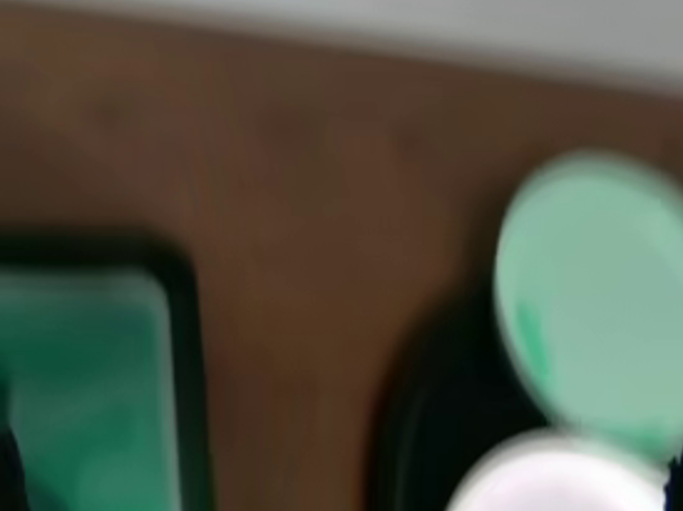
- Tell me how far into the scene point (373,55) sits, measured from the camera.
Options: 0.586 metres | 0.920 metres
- 0.586 metres
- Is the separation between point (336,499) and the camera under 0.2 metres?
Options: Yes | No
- No
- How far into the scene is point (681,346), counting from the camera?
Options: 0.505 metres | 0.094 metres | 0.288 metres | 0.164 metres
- 0.505 metres
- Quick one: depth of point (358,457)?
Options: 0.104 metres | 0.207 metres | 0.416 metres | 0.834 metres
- 0.416 metres
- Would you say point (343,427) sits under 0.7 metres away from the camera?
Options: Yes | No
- Yes
